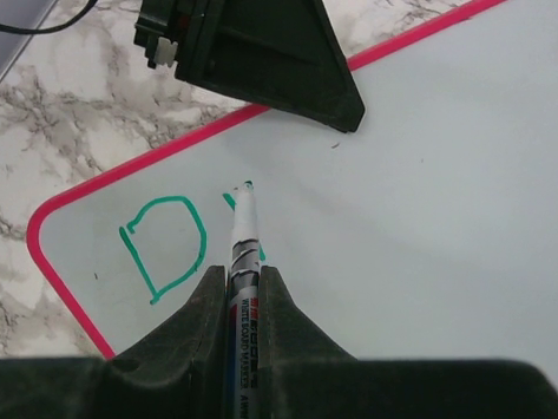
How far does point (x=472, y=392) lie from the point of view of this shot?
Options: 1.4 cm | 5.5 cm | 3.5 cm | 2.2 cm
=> 3.5 cm
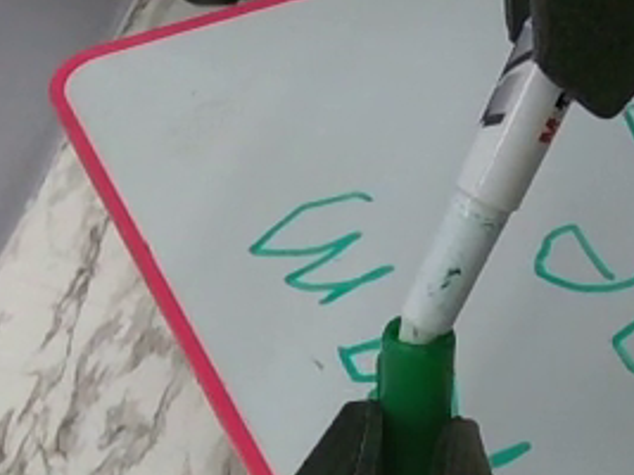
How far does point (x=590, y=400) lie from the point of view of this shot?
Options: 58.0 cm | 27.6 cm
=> 27.6 cm
